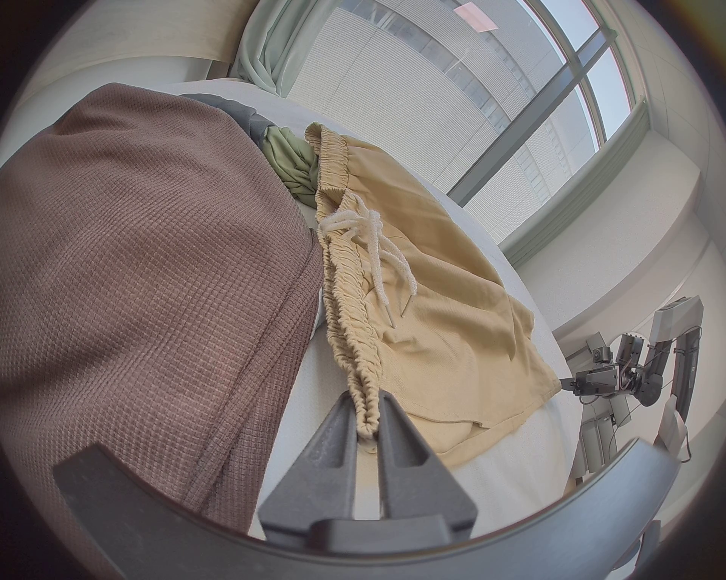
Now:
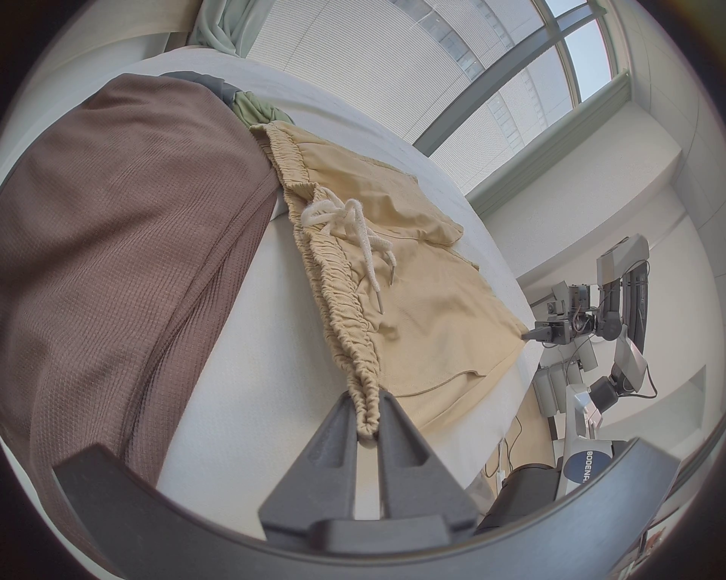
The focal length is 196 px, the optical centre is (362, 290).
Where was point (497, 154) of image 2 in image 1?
[526, 205]
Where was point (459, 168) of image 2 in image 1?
[488, 221]
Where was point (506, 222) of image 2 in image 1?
[535, 274]
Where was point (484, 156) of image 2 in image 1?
[513, 207]
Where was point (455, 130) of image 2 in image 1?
[485, 182]
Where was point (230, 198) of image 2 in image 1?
[232, 327]
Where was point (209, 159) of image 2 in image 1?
[199, 240]
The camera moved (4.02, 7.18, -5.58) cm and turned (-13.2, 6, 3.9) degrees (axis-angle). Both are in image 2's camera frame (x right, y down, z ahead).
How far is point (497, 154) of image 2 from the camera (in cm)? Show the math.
Same point in image 1: (526, 205)
Lens distortion: too large to triangulate
Depth ≈ 132.2 cm
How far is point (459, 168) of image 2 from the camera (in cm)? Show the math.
Same point in image 1: (488, 221)
Lens distortion: too large to triangulate
Depth ≈ 144.9 cm
